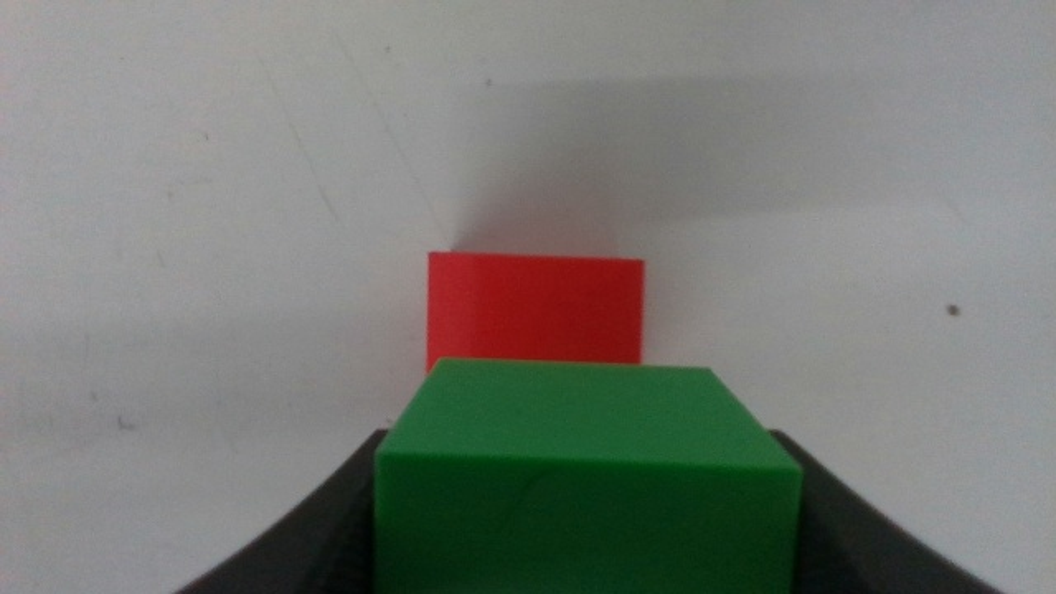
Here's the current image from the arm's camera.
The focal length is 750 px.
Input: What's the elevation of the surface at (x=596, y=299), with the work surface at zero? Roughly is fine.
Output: 4cm.
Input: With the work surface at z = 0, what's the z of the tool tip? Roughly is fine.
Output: 10cm.
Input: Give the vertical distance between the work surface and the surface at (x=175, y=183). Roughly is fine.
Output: 0cm.
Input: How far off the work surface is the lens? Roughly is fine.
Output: 22cm.
